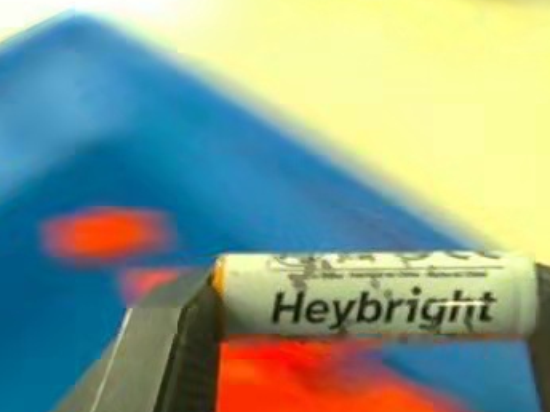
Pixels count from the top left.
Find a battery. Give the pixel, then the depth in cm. (376, 297), 9 centimeters
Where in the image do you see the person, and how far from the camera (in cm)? This image doesn't seem to have a person in it.
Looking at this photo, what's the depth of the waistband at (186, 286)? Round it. I don't see any waistband in this image.
